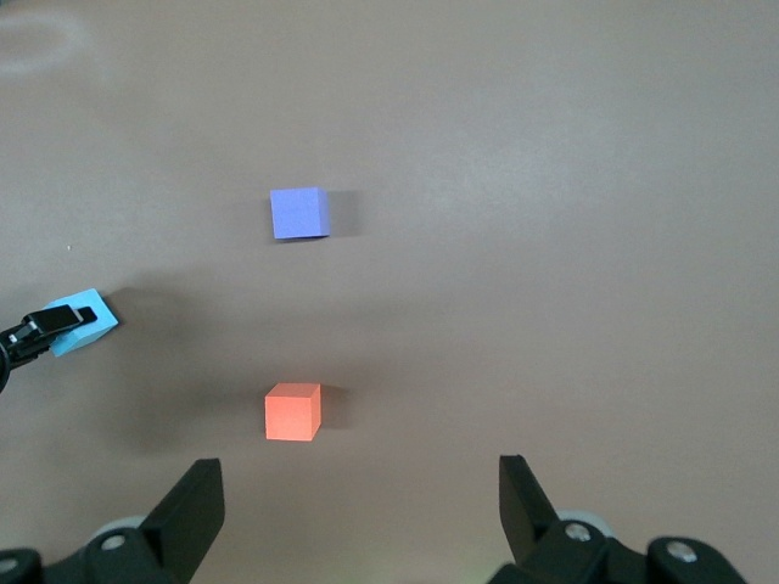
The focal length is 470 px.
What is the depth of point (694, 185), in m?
0.601
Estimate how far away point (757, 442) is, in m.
0.643
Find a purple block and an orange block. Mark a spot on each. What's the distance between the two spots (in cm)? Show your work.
Purple block: pixel (298, 214), depth: about 58.1 cm
Orange block: pixel (292, 411), depth: about 61.9 cm
Difference across the image: about 25.3 cm
Depth difference = 61.9 - 58.1 = 3.8 cm
Straight-line distance = sqrt(difference across the image^2 + depth difference^2) = sqrt(25.3^2 + 3.8^2) = 25.6 cm
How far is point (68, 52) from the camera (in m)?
0.629
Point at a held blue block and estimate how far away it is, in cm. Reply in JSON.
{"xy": [102, 320], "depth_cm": 63.7}
